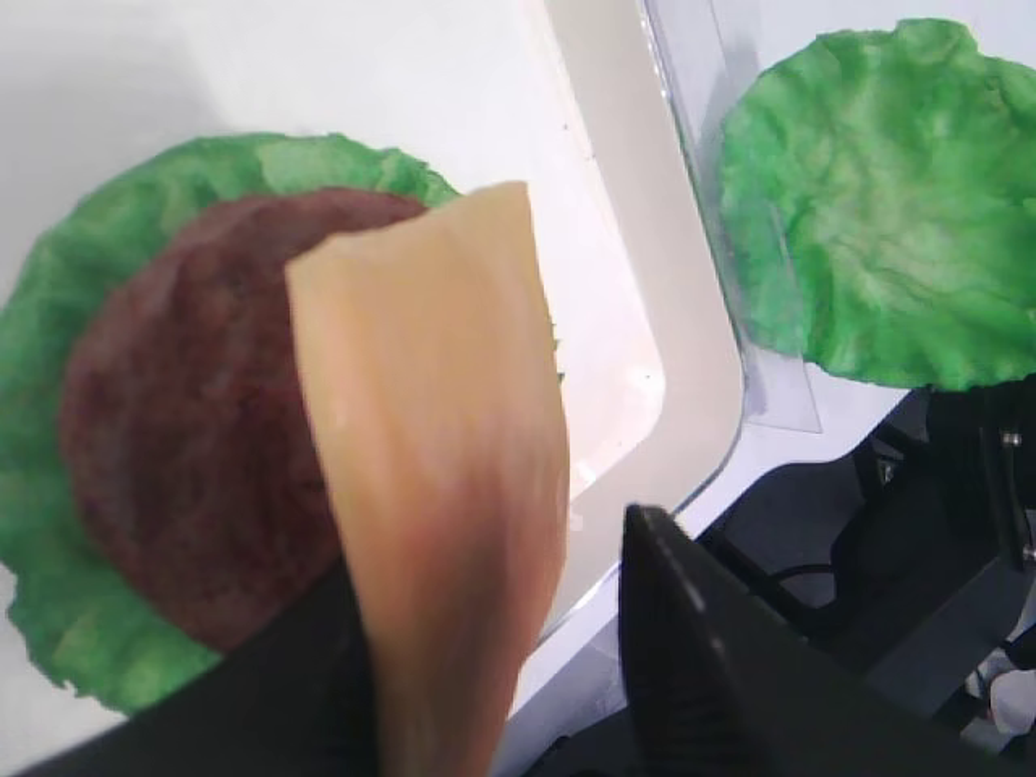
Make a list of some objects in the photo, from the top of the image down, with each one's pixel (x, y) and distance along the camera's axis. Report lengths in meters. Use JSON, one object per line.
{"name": "clear plastic container", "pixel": [708, 52], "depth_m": 0.227}
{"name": "white tray", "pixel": [478, 91], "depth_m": 0.201}
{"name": "green lettuce leaf", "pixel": [878, 209], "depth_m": 0.238}
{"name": "brown burger patty", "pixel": [190, 457], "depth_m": 0.127}
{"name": "green lettuce leaf", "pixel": [81, 625], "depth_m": 0.139}

